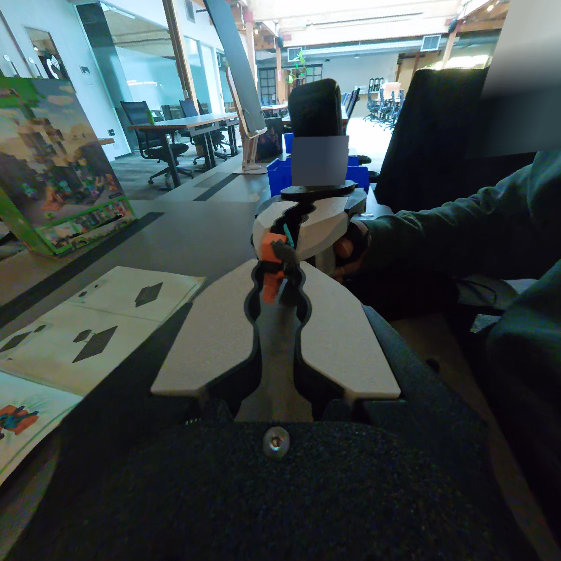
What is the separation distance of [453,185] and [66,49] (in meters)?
6.680

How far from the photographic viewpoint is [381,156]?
3.820m

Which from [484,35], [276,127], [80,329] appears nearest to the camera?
[80,329]

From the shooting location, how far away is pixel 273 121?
1.313 metres

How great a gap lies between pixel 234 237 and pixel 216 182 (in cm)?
63.7

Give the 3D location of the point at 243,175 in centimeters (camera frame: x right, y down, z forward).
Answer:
(-16.6, -47.6, 106.9)

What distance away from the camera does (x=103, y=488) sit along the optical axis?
0.139 ft

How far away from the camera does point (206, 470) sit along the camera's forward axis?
4.5 cm

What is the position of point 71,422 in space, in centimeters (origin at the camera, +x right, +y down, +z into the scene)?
(-18.2, 12.4, 20.5)

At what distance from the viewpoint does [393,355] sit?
0.073m

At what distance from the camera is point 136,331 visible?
0.952ft

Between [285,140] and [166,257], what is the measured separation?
120.4 centimetres

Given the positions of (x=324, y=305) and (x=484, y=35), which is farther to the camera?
(x=484, y=35)

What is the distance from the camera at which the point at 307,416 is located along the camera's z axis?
0.680ft

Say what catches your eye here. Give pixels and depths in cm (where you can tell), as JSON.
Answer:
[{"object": "booklet", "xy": [100, 316], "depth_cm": 31.5}, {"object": "glowing ceiling", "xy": [349, 21]}]

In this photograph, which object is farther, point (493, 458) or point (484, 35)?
point (484, 35)

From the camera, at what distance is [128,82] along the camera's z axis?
4846mm

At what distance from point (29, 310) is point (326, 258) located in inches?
16.75
